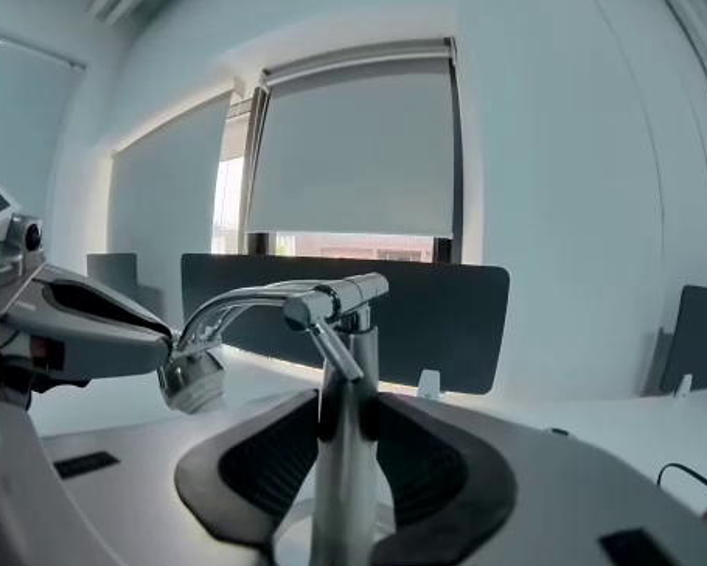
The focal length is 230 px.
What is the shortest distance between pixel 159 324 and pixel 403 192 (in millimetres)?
684

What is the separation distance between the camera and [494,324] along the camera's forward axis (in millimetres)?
370

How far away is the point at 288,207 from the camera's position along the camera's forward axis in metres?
0.775

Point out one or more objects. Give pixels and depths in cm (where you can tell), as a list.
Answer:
- upright post [356,353]: 9.3 cm
- joint [339,302]

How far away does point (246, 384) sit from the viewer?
0.436 m

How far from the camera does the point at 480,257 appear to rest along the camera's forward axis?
441 mm

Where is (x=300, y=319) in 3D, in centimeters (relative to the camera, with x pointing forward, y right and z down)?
(7.3, -1.7, 1.2)

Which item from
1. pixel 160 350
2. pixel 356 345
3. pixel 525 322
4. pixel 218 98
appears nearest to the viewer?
pixel 356 345

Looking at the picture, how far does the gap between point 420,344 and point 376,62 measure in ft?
3.013

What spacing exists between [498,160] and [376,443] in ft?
1.787

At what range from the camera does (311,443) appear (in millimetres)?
95

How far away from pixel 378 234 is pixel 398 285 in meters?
0.341

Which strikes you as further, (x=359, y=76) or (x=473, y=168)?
(x=359, y=76)

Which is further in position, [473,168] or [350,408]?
[473,168]

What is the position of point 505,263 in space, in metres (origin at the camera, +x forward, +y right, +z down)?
(0.428, 0.309, -0.039)

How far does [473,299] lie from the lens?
37.9 centimetres

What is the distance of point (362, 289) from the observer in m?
0.100

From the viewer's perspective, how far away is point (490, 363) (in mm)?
377
